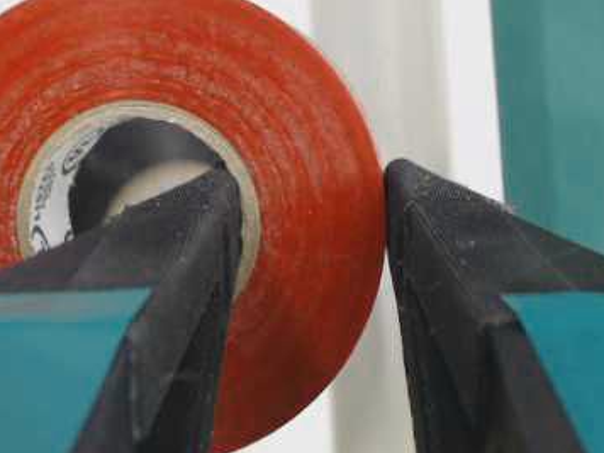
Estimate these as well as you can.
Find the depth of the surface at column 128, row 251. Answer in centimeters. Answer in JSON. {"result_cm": 10.7}
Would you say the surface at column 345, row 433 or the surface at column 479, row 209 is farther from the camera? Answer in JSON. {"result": "surface at column 345, row 433"}
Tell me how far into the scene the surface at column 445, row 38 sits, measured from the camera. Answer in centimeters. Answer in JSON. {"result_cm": 20.9}
